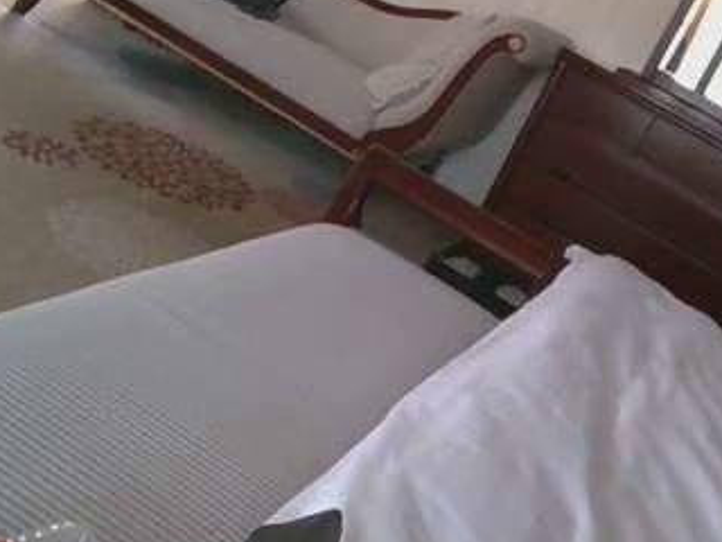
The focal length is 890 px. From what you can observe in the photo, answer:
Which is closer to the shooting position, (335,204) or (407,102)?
(335,204)

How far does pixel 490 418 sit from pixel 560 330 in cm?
35.4

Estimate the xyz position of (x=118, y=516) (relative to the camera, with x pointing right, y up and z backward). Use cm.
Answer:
(-21.1, -21.7, -81.3)

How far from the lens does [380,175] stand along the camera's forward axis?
180.5 centimetres

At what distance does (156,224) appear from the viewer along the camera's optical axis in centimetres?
249.6

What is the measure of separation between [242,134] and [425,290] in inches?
80.71

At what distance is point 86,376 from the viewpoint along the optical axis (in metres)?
0.981

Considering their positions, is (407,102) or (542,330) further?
(407,102)

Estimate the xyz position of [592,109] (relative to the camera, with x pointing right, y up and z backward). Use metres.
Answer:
(0.818, 0.571, -3.090)

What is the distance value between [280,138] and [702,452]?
2.866 meters

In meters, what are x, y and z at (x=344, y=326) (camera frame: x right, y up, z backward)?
(-0.022, -0.083, -1.347)

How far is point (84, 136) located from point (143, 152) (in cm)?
17.8

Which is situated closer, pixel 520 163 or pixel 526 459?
pixel 526 459

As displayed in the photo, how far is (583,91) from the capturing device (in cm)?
309.2

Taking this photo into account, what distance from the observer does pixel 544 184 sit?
126.06 inches

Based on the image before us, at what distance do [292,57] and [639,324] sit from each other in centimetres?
220.4

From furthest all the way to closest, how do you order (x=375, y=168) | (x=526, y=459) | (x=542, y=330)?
(x=375, y=168)
(x=542, y=330)
(x=526, y=459)

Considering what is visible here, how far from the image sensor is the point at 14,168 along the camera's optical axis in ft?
7.981

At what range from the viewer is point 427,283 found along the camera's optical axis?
1663mm

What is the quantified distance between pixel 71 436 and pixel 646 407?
26.38 inches

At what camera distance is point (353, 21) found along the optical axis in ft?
12.366

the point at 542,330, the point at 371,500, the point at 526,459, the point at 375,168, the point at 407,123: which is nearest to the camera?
the point at 371,500

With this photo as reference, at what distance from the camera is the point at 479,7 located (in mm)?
3657
